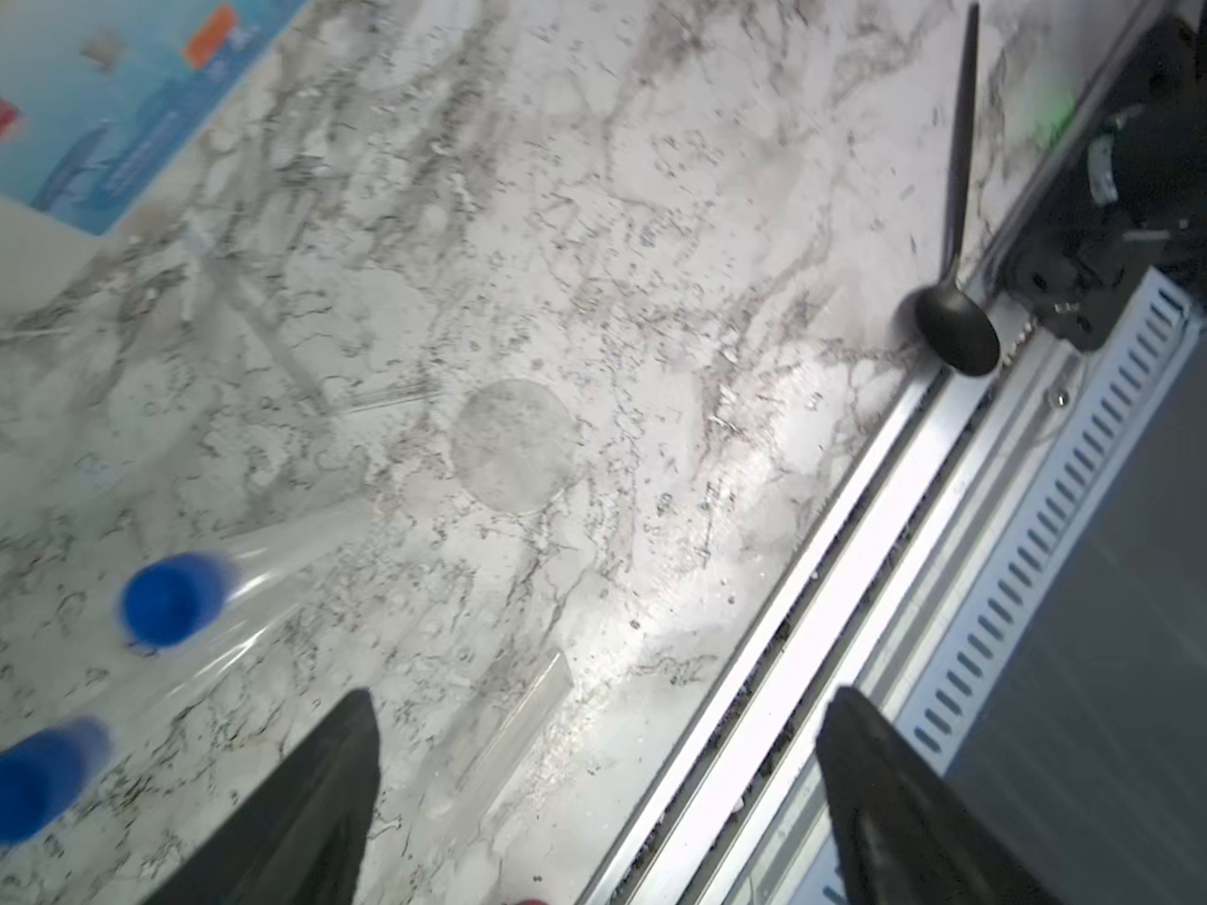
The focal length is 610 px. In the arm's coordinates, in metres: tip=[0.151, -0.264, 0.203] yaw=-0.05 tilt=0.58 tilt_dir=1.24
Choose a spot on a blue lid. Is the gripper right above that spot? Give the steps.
Blue lid: at (175, 597)
Going straight down, the gripper lands at: (514, 534)
Gap right in the image: about -0.075 m
Gap up in the image: about 0.013 m (measured parallel to the ground, though from here the point appears below the landing spot)
Image right, in the arm's axes = (cos(yaw), sin(yaw)) = (cos(-0.05), sin(-0.05)) = (0.999, -0.050)
Image up, in the arm's axes = (-sin(yaw), cos(yaw)) = (0.050, 0.999)
Move = gap right * image right + gap up * image up = -0.075 * (0.999, -0.050) + 0.013 * (0.050, 0.999) = (-0.074, 0.017) m
Target = tip + move = (0.151, -0.264) + (-0.074, 0.017) = (0.077, -0.247) m
Length of the move = sqrt((-0.074)^2 + 0.017^2) = 0.076 m
Lined up (within 0.02 m)? 0.076 >= 0.02, so no
